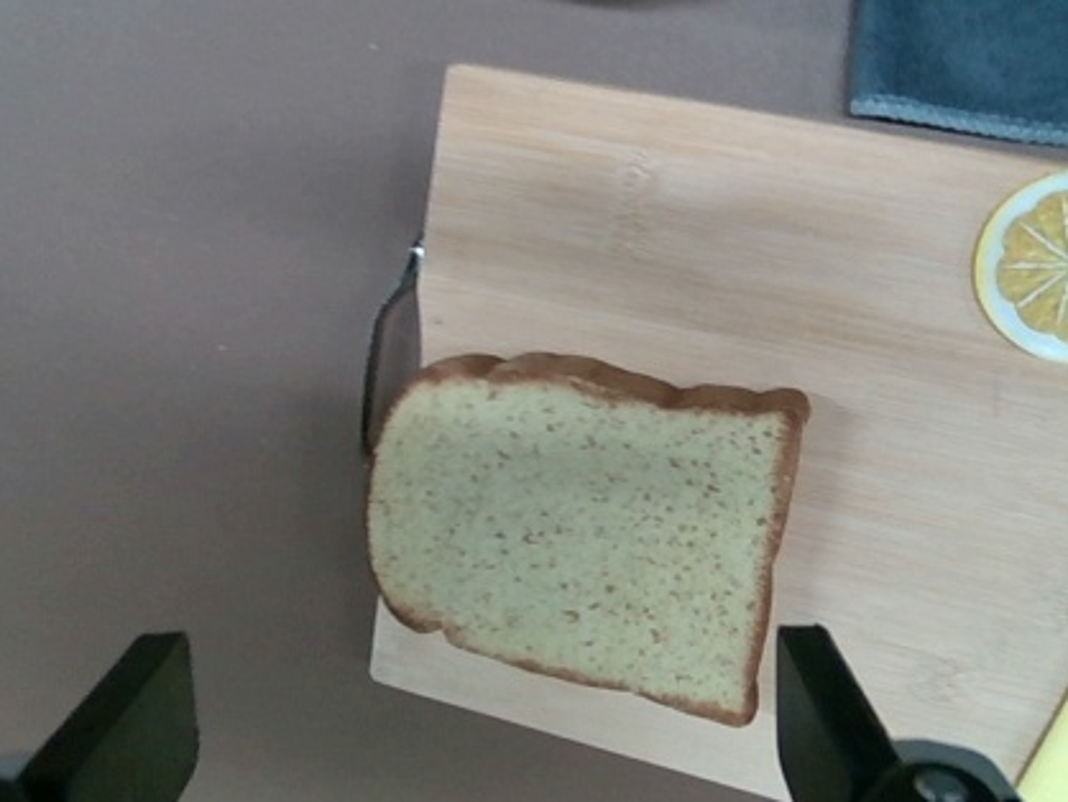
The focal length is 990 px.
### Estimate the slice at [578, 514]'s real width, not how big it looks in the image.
5.4 inches or so.

